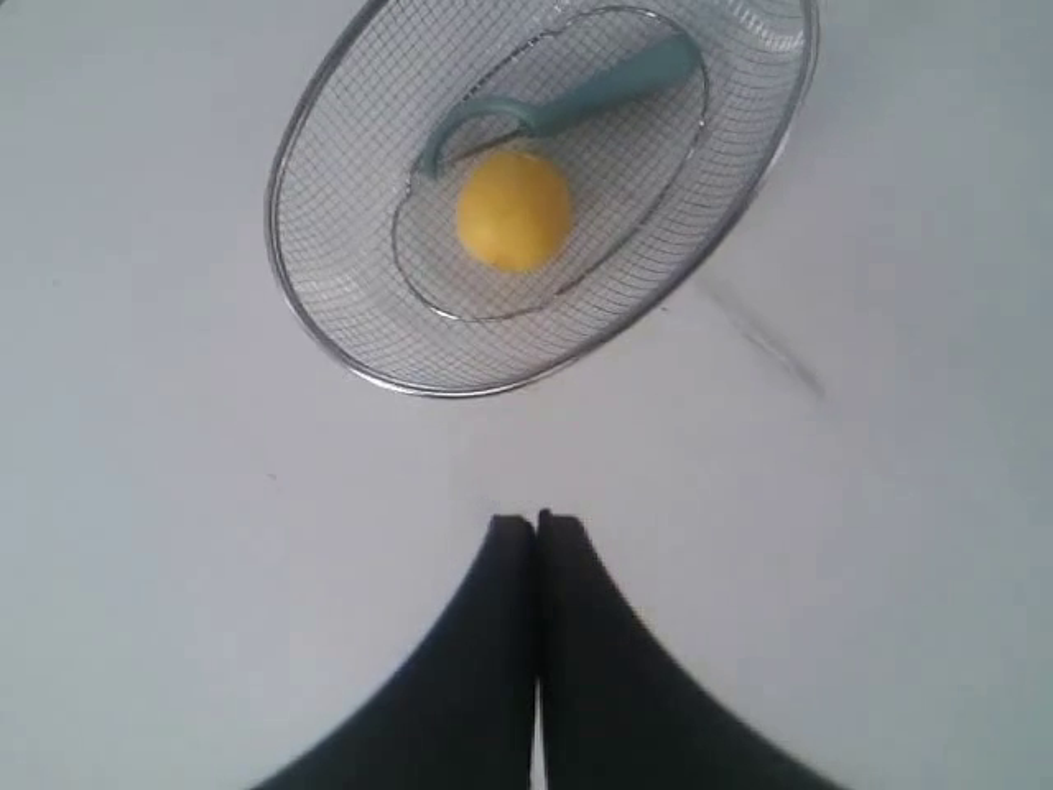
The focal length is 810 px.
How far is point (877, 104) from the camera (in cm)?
44.5
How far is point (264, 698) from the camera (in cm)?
42.7
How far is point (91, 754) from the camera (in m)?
0.430
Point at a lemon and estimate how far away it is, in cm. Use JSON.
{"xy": [514, 204], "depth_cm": 39.9}
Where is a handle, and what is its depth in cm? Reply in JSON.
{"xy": [655, 69], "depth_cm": 43.8}
